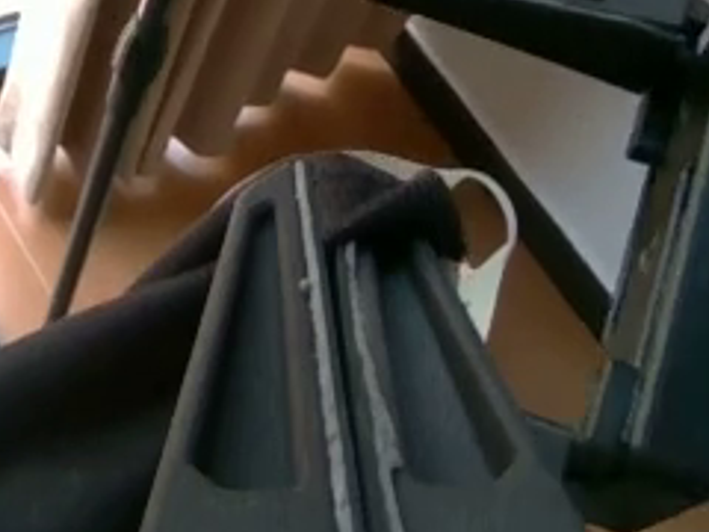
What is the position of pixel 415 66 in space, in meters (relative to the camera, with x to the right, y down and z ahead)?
(0.112, -0.395, 1.920)

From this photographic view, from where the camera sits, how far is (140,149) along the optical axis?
148.7 cm

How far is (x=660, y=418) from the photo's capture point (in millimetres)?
210

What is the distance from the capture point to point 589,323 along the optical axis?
1.81 m

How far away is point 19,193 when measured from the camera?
1489 millimetres

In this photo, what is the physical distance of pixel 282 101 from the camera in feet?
5.97

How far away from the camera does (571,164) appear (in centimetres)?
174.4

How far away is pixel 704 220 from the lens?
0.22 m

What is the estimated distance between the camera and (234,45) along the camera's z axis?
1.40 meters

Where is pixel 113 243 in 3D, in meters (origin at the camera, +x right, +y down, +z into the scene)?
(-0.392, -0.037, 1.527)

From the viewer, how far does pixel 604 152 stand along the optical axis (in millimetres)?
1681

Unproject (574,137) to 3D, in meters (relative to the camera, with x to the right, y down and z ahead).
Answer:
(0.372, -0.224, 1.718)
